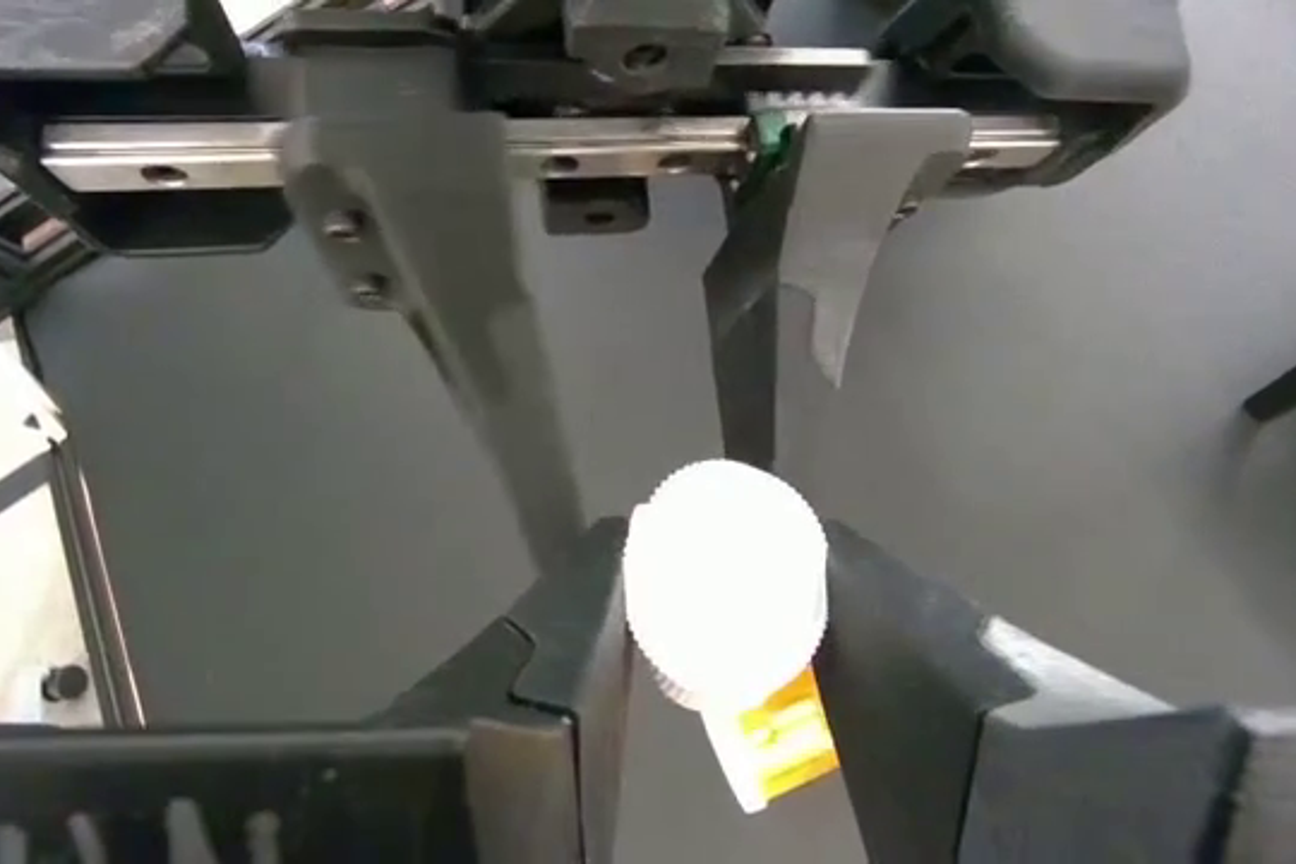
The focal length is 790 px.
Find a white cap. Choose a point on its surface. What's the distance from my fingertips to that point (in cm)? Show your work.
Where the fingertips would meet: pixel (740, 565), depth ≈ 10.9 cm
White cap: pixel (723, 565), depth ≈ 9.0 cm
Ahead = object depth - fingertip depth = 9.0 - 10.9 = -1.9 cm
Right of the fingertips ≈ -0.4 cm
Down from the fingertips ≈ -0.3 cm
Total distance = √(ahead² + right² + down²) = √((-1.9)² + (-0.4)² + (-0.3)²) = 2.0 cm
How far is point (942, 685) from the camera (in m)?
0.064
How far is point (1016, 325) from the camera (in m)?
0.354
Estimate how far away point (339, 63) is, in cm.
10.7
